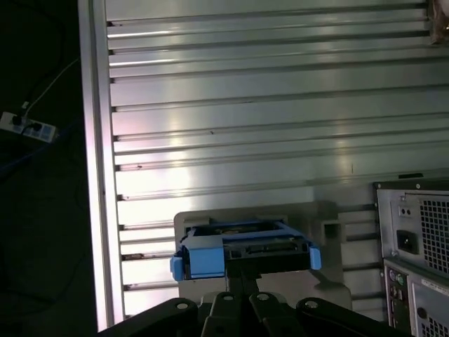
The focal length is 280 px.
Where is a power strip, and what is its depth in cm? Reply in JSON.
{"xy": [47, 133], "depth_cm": 117.1}
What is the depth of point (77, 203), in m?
1.174
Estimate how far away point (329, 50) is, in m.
0.383
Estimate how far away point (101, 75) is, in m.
0.374
